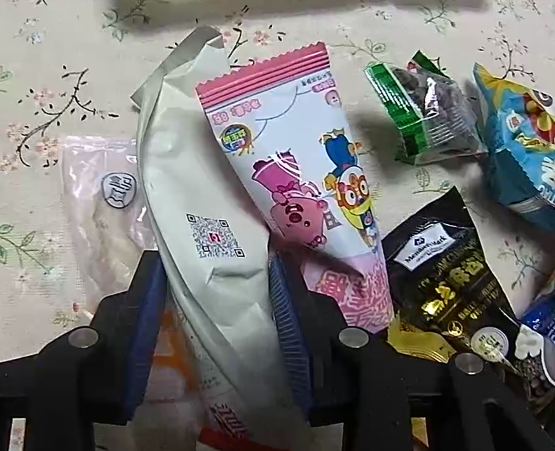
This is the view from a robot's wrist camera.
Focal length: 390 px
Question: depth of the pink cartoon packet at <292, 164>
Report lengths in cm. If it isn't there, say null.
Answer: 13.1 centimeters

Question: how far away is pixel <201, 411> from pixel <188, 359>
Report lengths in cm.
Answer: 2.9 centimeters

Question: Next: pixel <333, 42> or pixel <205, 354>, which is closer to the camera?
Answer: pixel <205, 354>

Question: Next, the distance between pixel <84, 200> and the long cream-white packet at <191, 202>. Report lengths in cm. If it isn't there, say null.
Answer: 5.9 centimeters

